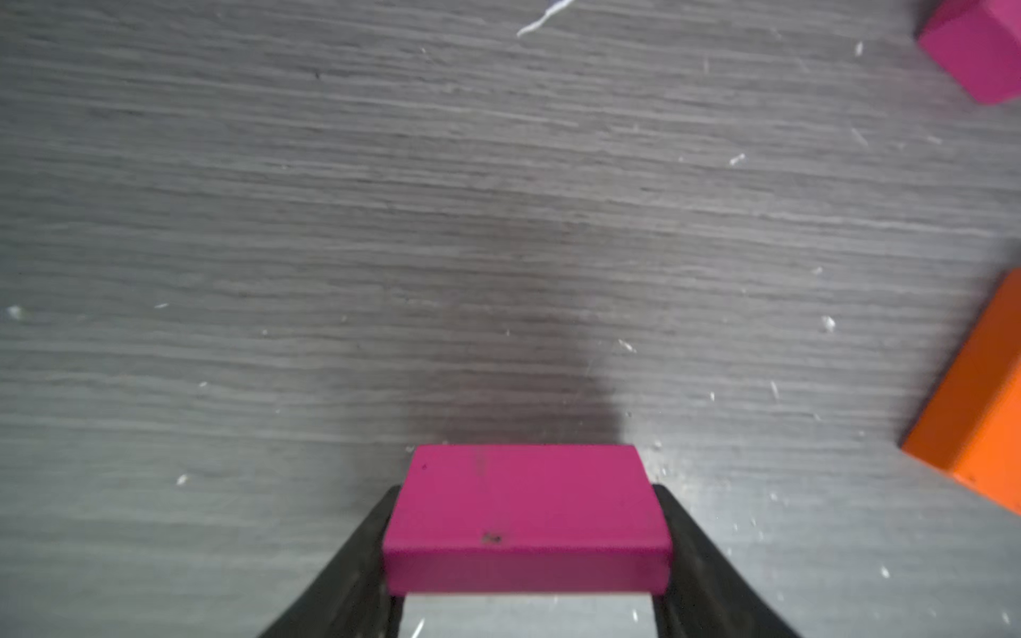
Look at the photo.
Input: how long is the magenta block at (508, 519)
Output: 56 mm
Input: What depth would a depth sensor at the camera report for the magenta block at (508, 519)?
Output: 72 mm
